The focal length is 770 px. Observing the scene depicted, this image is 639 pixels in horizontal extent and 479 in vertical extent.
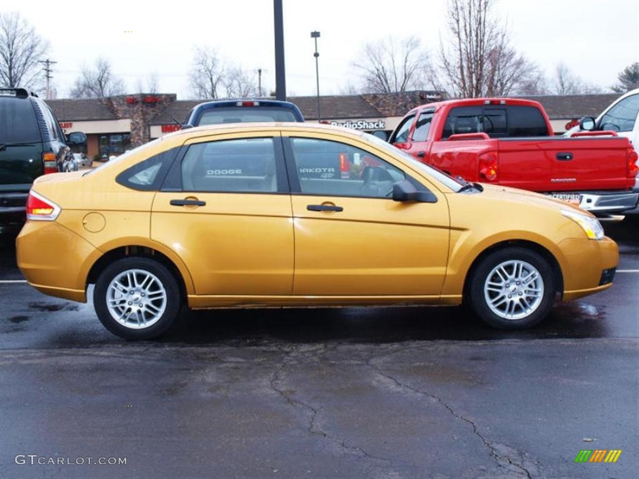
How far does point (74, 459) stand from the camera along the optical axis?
13.0 ft

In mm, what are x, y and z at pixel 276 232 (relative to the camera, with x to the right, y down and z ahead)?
(-329, -50, 5941)

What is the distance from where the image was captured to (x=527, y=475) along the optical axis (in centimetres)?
374

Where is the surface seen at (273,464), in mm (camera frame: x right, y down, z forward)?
(-234, 1133, 3889)

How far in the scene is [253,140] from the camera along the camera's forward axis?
6188 millimetres

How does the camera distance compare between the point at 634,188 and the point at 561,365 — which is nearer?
the point at 561,365

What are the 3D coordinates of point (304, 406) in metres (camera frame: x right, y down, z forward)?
(-0.09, 1.01, 4.68)

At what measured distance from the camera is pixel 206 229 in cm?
593

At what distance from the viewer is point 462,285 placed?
20.1 ft

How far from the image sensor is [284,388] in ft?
16.4

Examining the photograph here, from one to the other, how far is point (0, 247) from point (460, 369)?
7.97m

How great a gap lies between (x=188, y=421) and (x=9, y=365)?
1.80 metres

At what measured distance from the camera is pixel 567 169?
30.4ft

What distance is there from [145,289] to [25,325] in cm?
136

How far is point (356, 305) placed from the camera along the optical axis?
6145 millimetres

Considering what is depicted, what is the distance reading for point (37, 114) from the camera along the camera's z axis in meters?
9.65

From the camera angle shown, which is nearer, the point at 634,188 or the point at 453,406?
the point at 453,406

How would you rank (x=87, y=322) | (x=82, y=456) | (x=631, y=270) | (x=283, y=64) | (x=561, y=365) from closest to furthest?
1. (x=82, y=456)
2. (x=561, y=365)
3. (x=87, y=322)
4. (x=631, y=270)
5. (x=283, y=64)

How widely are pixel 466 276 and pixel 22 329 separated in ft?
12.2

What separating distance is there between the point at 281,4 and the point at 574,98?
130 ft

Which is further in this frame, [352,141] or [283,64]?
[283,64]

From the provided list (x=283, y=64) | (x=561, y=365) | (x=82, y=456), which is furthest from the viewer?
(x=283, y=64)

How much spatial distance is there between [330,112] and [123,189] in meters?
40.6
